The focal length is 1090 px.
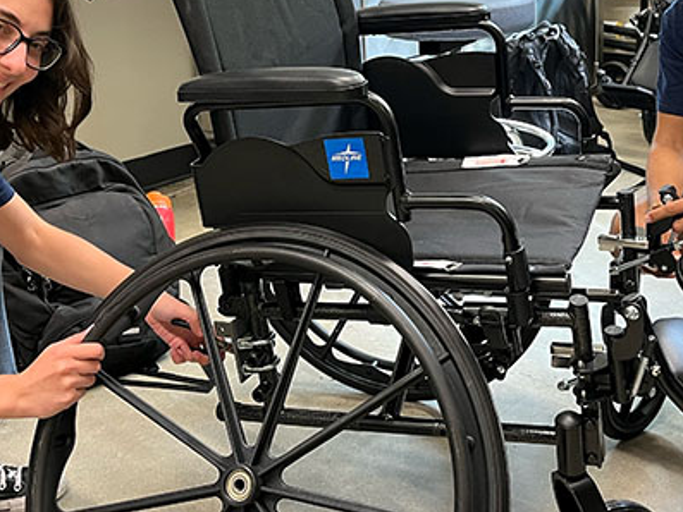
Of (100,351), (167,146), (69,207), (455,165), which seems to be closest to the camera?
(100,351)

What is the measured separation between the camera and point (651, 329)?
1.50 m

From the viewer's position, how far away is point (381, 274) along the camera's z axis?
1306 millimetres

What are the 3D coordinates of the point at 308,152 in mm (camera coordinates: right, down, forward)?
(-42, -136, 1415)

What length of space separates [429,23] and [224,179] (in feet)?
2.22

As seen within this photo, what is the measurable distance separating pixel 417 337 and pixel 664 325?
45 cm

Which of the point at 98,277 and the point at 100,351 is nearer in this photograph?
the point at 100,351

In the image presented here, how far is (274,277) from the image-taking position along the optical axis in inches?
58.5

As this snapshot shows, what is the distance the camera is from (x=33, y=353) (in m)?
2.21

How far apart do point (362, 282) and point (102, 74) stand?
2.33 m

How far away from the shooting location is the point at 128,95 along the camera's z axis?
11.4 feet

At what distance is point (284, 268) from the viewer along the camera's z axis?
4.82 ft

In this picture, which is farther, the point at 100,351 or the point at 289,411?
the point at 289,411

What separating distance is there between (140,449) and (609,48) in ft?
10.1

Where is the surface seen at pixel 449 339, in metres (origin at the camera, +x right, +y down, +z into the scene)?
(0.12, 0.10, 1.26)

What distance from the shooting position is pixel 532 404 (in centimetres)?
206

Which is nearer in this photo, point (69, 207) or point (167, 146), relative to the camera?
point (69, 207)

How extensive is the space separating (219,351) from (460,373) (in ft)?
1.34

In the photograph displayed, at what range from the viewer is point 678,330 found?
1.52 meters

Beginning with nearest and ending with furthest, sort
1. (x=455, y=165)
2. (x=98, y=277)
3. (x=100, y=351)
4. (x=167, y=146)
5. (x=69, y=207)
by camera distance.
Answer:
(x=100, y=351) < (x=98, y=277) < (x=455, y=165) < (x=69, y=207) < (x=167, y=146)

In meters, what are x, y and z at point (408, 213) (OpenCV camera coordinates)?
(0.09, -0.06, 1.45)

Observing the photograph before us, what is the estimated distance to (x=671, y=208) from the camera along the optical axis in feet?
5.35

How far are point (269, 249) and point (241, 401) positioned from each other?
89 centimetres
